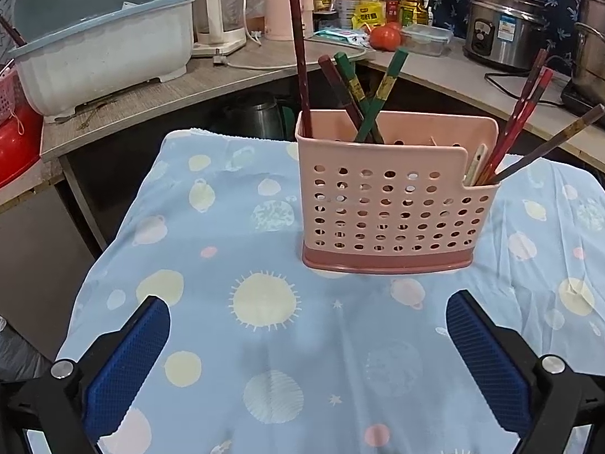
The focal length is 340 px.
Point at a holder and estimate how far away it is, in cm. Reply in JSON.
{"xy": [387, 202], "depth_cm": 28.7}
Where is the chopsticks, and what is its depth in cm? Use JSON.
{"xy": [361, 98], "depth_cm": 23.2}
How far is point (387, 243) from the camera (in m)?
0.313
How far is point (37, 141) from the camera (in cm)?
58.4
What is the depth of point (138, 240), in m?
0.372
